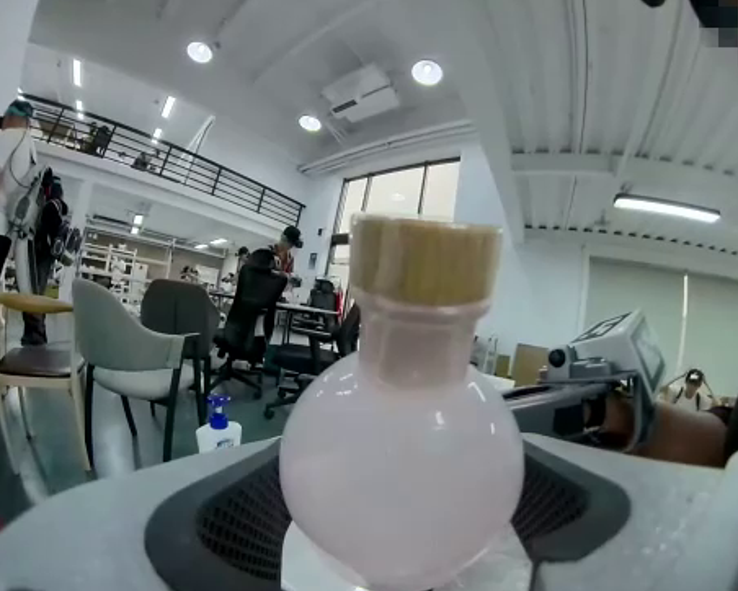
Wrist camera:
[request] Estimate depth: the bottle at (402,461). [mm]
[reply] around 47 millimeters
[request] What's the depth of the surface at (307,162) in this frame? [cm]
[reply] around 701.5 centimeters
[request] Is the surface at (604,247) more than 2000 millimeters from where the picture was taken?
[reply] yes
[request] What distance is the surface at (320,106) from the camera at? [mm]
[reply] around 5139 millimeters
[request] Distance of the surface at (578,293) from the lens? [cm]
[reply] around 311.3 centimeters
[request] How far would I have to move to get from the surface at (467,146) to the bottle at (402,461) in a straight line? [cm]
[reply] around 593.1 centimeters
